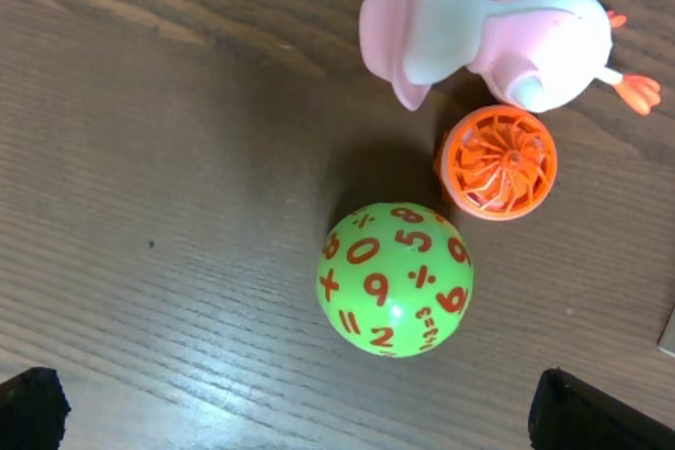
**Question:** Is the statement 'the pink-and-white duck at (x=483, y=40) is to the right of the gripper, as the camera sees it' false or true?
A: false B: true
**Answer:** B: true

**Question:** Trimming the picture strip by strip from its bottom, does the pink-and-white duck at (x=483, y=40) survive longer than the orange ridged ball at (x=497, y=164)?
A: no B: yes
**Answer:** B: yes

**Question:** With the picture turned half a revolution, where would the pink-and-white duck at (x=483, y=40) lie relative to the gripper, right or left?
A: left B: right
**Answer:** A: left

